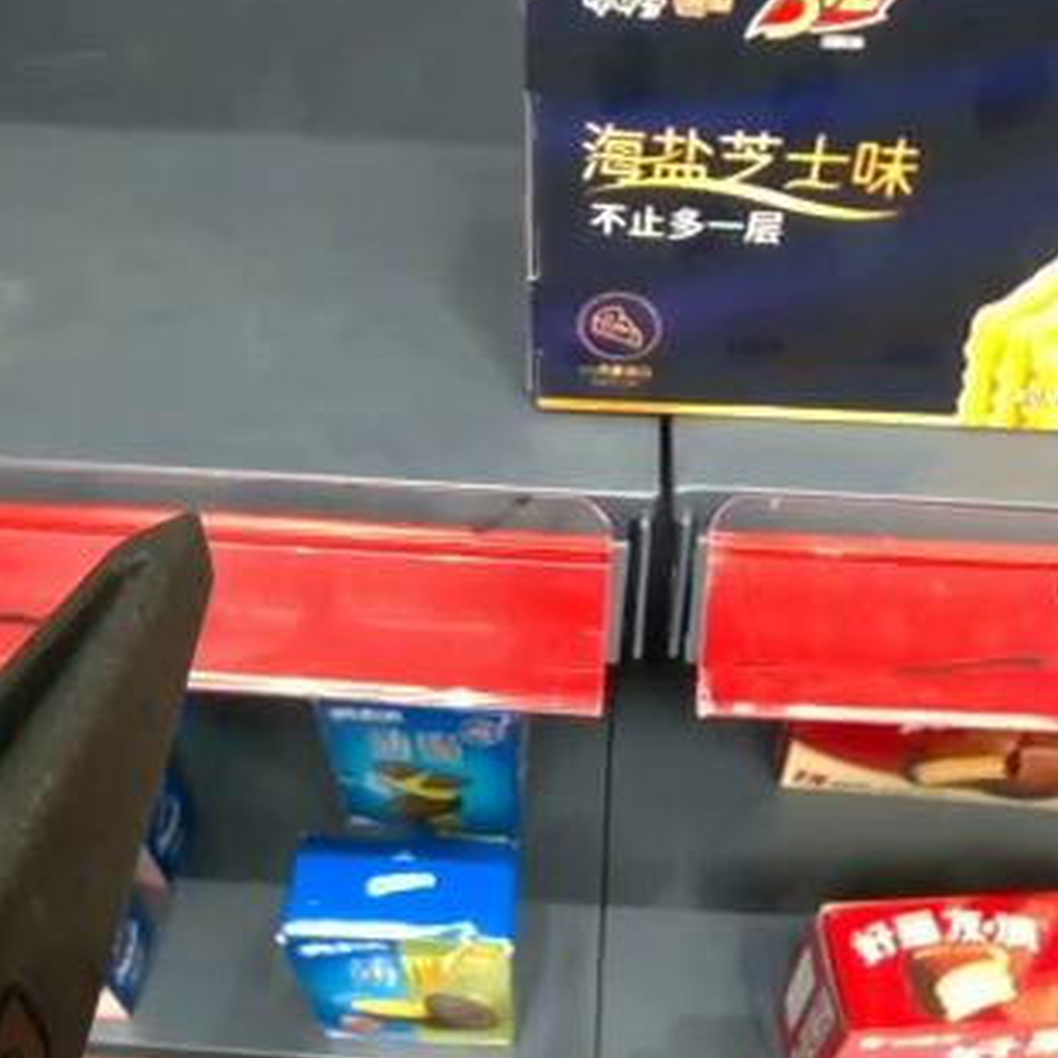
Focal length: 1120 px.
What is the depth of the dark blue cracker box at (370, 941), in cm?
48.8
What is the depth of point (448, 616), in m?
0.24
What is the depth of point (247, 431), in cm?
24.4
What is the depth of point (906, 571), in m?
0.23
